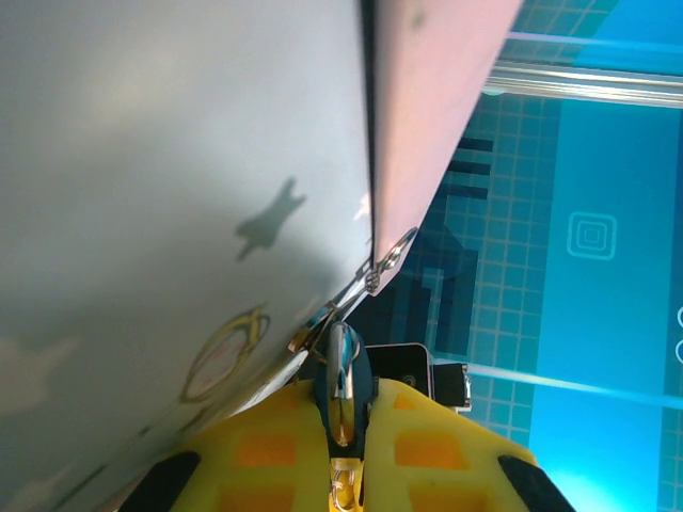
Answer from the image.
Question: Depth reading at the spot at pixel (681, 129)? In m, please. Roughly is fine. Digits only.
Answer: 0.69

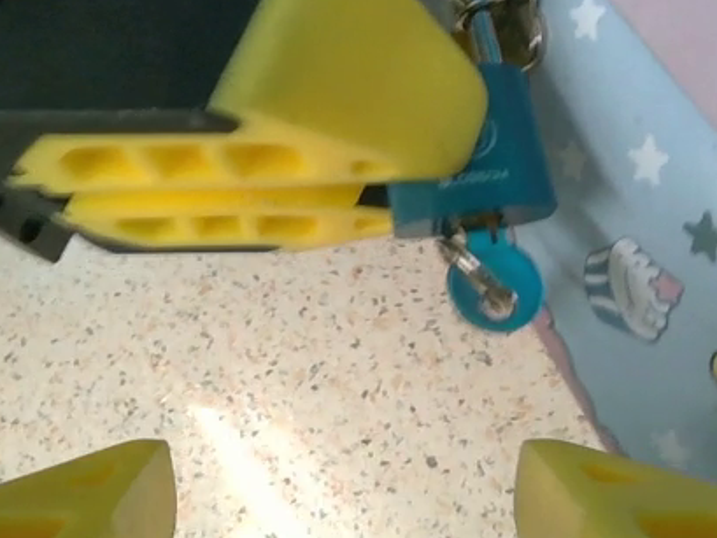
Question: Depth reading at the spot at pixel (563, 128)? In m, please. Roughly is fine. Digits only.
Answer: 0.11

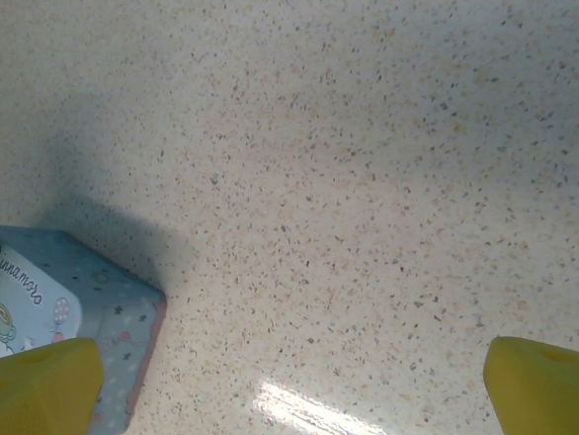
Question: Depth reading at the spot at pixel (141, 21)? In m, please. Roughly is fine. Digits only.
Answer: 0.36

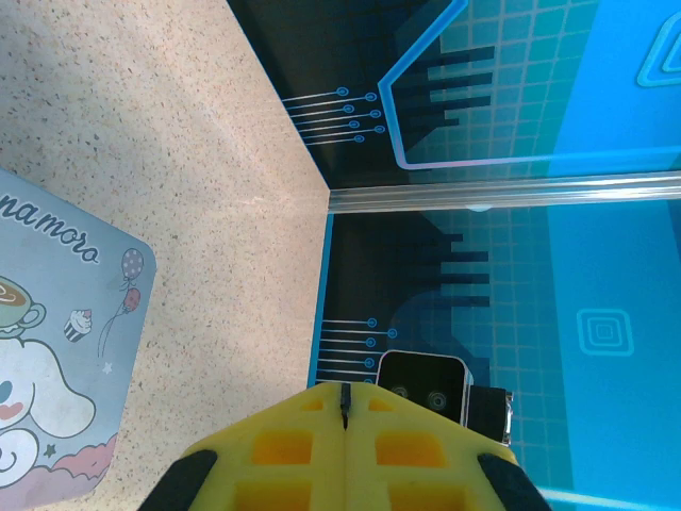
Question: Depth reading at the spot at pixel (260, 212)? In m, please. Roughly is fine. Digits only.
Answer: 0.54

